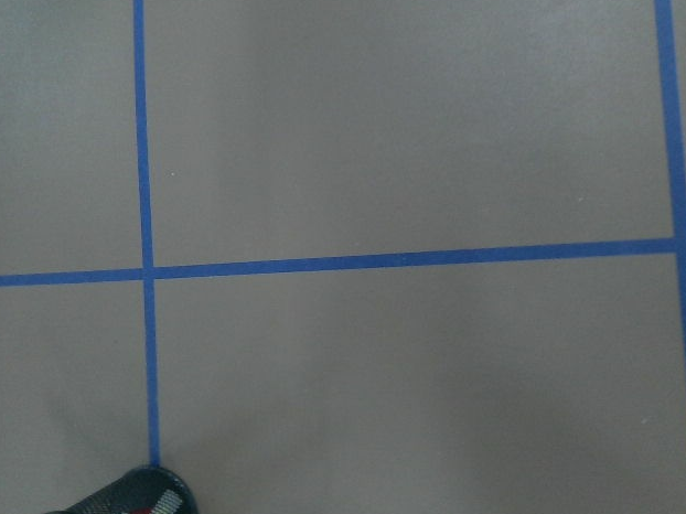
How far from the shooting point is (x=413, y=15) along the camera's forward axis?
376mm

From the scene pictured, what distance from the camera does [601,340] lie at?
33.8 centimetres

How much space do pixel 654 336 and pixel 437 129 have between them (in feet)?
0.66

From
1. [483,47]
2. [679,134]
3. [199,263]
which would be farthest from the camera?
[199,263]

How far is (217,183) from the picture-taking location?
411 millimetres

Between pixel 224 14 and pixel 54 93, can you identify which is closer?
pixel 224 14

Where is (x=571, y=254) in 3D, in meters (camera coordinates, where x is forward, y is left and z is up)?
(0.344, -0.154, 0.002)

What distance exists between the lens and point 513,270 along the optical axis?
13.89 inches

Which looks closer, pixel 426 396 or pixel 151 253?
pixel 426 396

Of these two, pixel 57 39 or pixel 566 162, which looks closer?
pixel 566 162

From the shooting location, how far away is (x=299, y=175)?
394 mm

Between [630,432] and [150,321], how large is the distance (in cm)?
36.4

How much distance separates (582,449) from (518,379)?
59mm

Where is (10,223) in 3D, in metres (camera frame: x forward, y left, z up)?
(0.463, 0.304, 0.031)

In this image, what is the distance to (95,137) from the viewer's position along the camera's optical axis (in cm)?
44.3

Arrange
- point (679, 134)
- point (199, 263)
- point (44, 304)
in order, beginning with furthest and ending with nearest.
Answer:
point (44, 304)
point (199, 263)
point (679, 134)

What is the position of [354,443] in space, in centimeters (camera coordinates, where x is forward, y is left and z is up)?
(37.7, -0.9, -13.8)

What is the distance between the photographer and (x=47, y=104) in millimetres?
457

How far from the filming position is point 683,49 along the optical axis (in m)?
0.33

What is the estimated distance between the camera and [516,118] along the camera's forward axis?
355 mm

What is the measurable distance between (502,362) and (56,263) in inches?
15.04

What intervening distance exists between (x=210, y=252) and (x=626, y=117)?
0.32 metres

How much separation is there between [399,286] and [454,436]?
11.2 cm
